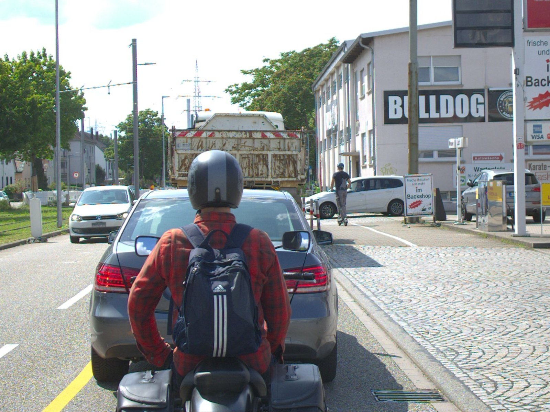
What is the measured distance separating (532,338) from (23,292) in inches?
317

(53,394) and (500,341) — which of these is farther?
(500,341)

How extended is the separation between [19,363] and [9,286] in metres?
7.52

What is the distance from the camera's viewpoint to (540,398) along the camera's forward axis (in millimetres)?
8176

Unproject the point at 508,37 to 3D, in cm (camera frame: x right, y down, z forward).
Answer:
(505, -361, 2549)

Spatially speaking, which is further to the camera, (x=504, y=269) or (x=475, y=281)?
(x=504, y=269)

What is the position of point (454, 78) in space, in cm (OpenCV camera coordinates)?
(760, -534, 4987)

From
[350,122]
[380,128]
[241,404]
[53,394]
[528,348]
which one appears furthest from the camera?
[350,122]

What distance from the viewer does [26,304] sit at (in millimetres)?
14685

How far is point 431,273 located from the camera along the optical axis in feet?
60.6

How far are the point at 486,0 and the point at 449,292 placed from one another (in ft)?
38.4

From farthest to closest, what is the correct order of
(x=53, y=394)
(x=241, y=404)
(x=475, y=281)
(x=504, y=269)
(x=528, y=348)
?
(x=504, y=269) > (x=475, y=281) > (x=528, y=348) > (x=53, y=394) > (x=241, y=404)

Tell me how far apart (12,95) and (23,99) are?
65 cm

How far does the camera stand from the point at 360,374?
9.53 metres

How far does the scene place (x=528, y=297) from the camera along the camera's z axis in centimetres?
1444

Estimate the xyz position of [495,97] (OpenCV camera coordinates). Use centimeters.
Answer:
(925, -454, 4962)

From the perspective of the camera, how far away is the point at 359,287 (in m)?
16.8

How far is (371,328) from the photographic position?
12.5m

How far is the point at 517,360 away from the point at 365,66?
164 feet

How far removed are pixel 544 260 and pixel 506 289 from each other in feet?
17.1

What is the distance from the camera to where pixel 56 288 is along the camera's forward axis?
16877 millimetres

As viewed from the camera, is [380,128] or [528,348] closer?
[528,348]

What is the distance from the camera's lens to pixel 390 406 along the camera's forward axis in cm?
819
